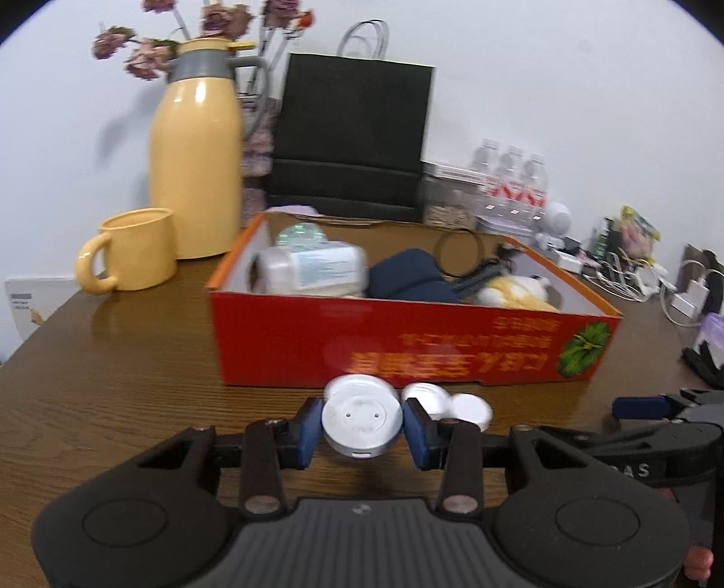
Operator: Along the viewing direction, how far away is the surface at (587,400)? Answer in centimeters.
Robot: I'd say 23.8 centimeters.
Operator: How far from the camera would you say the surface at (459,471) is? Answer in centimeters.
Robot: Maybe 7.4 centimeters.
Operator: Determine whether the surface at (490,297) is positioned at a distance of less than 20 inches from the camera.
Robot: Yes
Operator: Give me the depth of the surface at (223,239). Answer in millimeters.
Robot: Somewhere near 413 millimeters.
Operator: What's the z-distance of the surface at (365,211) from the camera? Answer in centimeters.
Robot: I'd estimate 54.7 centimeters.
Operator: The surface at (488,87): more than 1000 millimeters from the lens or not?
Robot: No
